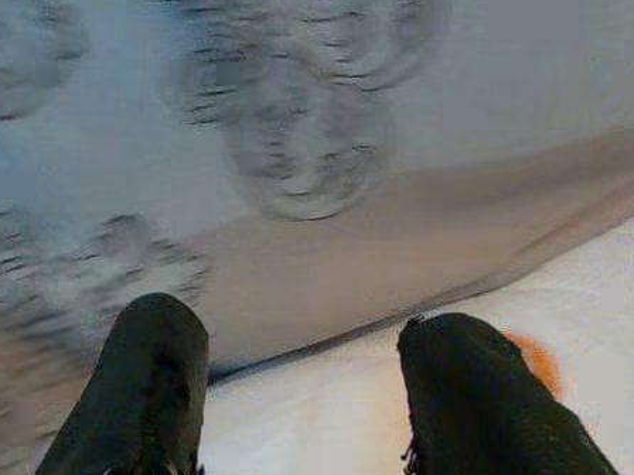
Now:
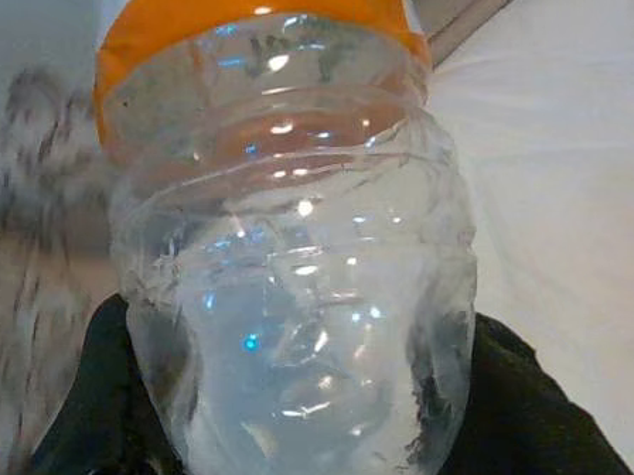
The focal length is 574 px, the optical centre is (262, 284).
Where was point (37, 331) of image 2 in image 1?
hidden
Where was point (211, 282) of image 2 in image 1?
out of view
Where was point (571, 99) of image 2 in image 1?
out of view
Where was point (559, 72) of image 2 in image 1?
out of view
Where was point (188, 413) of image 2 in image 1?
moved
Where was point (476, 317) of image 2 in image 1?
on the gripper
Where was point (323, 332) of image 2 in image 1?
out of view
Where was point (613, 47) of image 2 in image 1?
out of view
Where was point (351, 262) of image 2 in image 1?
out of view
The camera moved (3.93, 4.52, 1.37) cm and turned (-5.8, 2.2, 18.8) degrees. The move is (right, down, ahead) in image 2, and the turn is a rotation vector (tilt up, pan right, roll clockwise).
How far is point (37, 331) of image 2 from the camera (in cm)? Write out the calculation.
In image 1: hidden, so can't triangulate
Estimated depth ≈ 23.8 cm
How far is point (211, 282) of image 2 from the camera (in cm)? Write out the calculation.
In image 1: out of view, so can't triangulate
Estimated depth ≈ 6.9 cm
